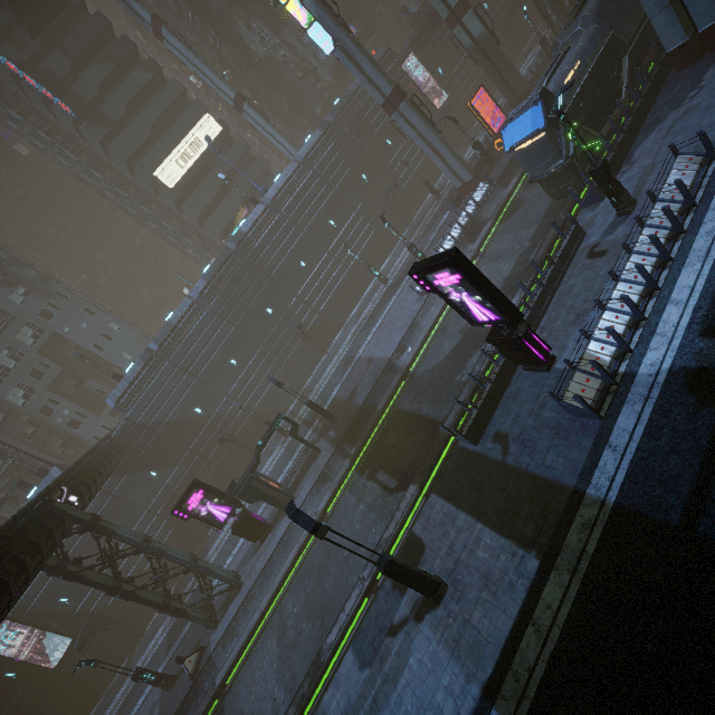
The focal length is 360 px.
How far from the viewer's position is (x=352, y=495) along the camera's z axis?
20.5m

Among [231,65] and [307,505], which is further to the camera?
[231,65]

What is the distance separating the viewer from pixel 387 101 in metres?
27.5

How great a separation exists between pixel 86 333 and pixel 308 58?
4656 centimetres

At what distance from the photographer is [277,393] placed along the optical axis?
119 feet

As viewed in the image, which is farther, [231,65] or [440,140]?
[231,65]

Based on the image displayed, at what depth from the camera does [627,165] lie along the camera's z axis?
16.4 metres

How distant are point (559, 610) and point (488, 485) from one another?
4047 millimetres

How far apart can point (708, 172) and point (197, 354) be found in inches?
1367

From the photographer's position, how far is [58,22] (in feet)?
125

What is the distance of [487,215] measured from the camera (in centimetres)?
2720

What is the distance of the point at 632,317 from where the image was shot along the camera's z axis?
37.3 feet

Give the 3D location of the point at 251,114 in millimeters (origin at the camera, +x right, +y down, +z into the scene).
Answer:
(-11139, -25637, 37719)

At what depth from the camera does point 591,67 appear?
17812 millimetres

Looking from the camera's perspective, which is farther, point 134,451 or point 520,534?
point 134,451

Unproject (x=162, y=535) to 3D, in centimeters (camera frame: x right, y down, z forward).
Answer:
(-1765, 1614, 3238)

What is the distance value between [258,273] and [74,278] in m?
46.8

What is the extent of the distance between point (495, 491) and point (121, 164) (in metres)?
51.5

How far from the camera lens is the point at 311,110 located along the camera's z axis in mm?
49750

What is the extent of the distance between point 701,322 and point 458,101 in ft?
151

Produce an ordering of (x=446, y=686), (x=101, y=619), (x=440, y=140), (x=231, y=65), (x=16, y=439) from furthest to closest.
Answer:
(x=231, y=65) > (x=16, y=439) > (x=101, y=619) > (x=440, y=140) > (x=446, y=686)

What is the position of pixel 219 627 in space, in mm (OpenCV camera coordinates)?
(-8292, 16214, 21484)

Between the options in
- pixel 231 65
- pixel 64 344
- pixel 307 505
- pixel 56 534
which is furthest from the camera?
pixel 231 65
